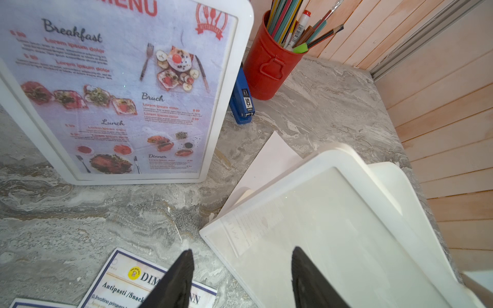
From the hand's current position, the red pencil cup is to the right.
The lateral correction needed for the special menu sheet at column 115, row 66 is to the left.
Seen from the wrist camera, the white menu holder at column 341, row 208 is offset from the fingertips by 6.4 centimetres right.
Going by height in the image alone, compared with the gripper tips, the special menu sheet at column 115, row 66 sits higher.
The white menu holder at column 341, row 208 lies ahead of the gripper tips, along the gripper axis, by 2.3 centimetres.
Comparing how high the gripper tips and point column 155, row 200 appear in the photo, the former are lower.
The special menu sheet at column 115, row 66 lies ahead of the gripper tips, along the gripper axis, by 7.3 centimetres.
